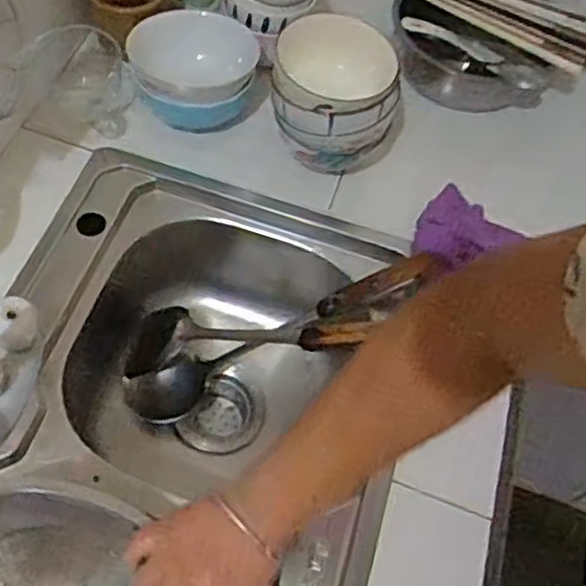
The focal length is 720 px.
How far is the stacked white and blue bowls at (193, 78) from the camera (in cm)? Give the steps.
Edges: (125, 53), (261, 53)
Actual size ≈ 15.6 cm
Size in the image = 261 - 125 = 136 px
Depth = focal length · actual size / size in the image = 720 · 15.6 / 136 = 82.6 cm
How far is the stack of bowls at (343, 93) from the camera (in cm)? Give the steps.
Edges: (335, 13), (335, 174)
Actual size ≈ 16.9 cm
Size in the image = 174 - 13 = 161 px
Depth = focal length · actual size / size in the image = 720 · 16.9 / 161 = 75.6 cm
